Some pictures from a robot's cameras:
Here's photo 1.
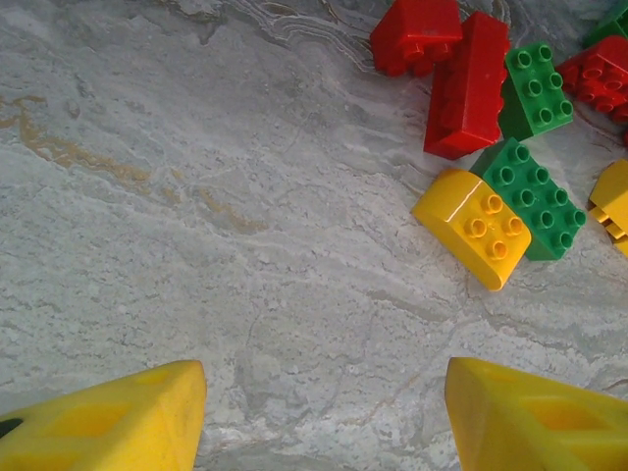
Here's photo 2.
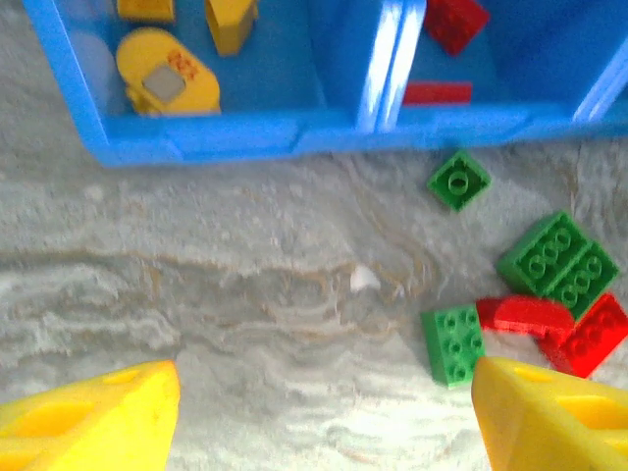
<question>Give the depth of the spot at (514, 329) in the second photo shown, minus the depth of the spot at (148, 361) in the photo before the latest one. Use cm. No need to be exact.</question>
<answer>10 cm.</answer>
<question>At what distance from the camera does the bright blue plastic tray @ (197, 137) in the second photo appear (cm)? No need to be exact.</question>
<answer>20 cm.</answer>
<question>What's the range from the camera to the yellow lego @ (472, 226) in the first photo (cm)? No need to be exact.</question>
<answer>18 cm.</answer>
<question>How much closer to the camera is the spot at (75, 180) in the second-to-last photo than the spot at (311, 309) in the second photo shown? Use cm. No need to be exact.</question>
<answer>10 cm.</answer>
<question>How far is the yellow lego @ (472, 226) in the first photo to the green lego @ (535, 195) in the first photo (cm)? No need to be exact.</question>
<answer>5 cm.</answer>
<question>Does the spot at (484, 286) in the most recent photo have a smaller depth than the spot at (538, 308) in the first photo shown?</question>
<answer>No.</answer>
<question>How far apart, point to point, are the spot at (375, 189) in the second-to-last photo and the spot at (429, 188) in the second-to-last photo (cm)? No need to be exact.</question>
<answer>3 cm.</answer>
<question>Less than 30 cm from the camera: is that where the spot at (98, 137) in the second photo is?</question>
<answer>Yes.</answer>
